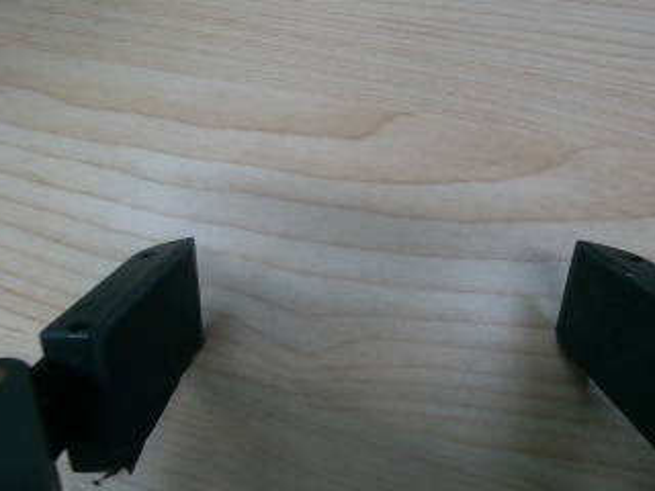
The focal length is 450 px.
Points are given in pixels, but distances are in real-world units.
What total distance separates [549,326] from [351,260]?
1.87 inches

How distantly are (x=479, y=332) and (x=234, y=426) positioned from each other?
57 mm

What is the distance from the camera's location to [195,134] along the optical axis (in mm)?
128

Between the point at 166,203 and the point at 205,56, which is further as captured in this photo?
the point at 205,56

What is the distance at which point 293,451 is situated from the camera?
89 mm

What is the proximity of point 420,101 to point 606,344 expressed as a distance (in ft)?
0.279

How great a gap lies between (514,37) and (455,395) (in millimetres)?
117

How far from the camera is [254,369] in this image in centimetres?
9.7

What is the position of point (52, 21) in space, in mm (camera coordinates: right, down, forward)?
(-95, -77, 153)

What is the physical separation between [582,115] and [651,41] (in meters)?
0.044

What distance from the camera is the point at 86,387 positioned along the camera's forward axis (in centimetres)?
6.0

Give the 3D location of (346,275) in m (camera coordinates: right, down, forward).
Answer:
(0.005, 0.007, 0.106)

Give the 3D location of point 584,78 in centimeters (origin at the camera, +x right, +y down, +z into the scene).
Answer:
(7.9, -5.1, 13.5)

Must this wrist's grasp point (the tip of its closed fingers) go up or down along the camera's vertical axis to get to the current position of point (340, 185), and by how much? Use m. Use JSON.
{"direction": "up", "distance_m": 0.025}

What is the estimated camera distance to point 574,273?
8.3 cm

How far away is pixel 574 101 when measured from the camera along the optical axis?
0.130 m

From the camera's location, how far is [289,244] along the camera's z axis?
0.363ft

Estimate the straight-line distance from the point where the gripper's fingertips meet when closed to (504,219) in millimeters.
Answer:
38

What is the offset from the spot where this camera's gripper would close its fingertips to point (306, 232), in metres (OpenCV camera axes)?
(-0.016, -0.012, 0.000)

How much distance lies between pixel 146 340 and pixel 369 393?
4.7 centimetres

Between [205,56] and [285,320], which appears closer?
[285,320]

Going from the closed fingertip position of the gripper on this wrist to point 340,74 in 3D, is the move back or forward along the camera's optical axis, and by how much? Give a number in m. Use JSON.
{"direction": "forward", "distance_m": 0.026}

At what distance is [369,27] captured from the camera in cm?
14.8

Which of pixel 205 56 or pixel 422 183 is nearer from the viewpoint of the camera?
pixel 422 183

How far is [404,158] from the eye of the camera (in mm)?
122
